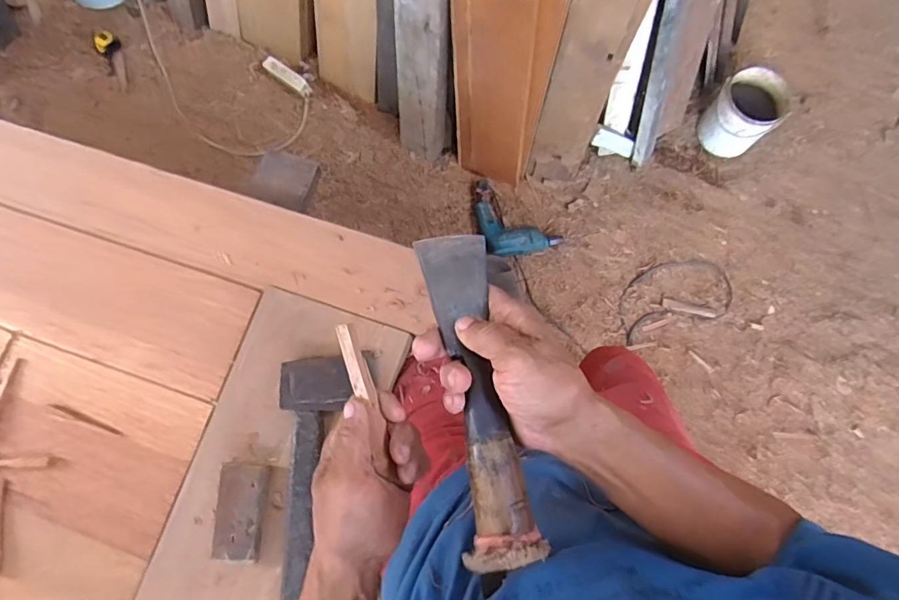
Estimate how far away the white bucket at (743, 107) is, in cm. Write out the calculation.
Edges: (699, 145), (783, 78)
Physical span ~ 30.2 cm
Apparent span = sqrt((783 - 699)**2 + (145 - 78)**2) = 107 px
Focal length ~ 510 px
Distance from the camera = focal length * physical span / apparent span = 510 * 30.2 / 107 = 143.9 cm
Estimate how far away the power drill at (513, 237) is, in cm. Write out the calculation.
Edges: (475, 201), (558, 245)
Physical span ~ 26.0 cm
Apparent span = sqrt((558 - 475)**2 + (245 - 201)**2) = 94 px
Distance from the camera = focal length * physical span / apparent span = 510 * 26.0 / 94 = 141.1 cm
